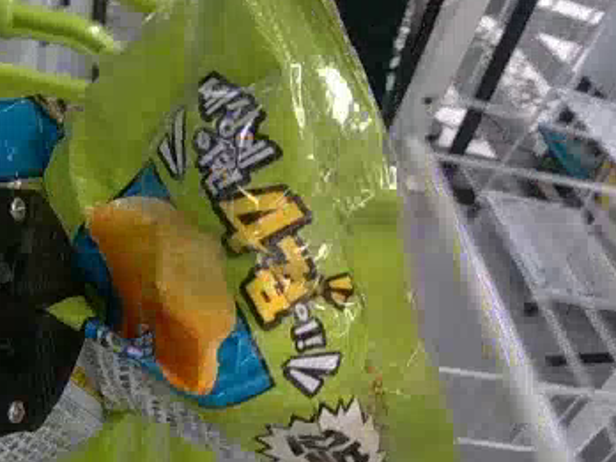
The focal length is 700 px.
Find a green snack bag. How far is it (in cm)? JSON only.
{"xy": [234, 115], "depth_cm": 15.0}
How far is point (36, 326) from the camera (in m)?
0.154
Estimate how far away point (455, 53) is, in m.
0.337
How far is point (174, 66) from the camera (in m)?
0.158
